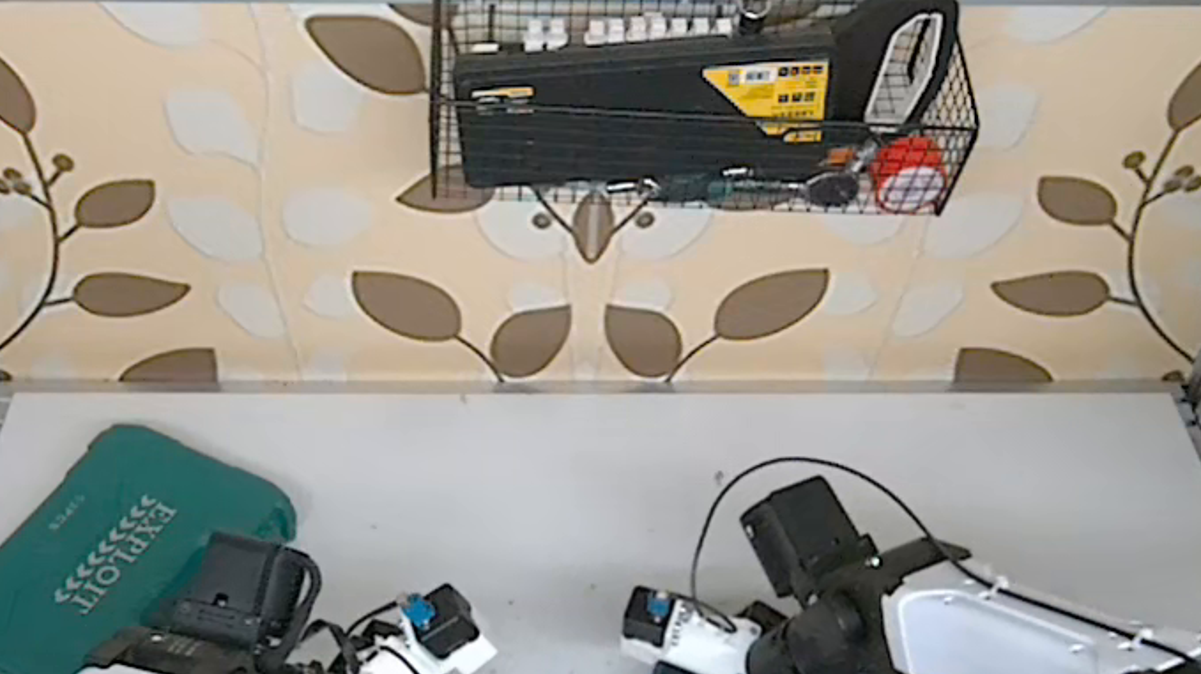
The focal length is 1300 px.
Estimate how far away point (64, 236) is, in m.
1.138
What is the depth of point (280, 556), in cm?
74.5
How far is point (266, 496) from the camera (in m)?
1.091
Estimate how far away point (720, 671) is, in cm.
88.1
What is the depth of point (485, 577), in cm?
107.4
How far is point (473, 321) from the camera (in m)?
1.212
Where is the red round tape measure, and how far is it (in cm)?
(908, 170), 87.8 cm
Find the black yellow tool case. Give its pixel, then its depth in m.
(779, 98), 0.849 m
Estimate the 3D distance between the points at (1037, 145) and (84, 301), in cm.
83.8
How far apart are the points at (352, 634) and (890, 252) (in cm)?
64.5
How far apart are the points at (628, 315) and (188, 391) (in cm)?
42.9
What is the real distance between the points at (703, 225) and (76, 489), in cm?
57.8
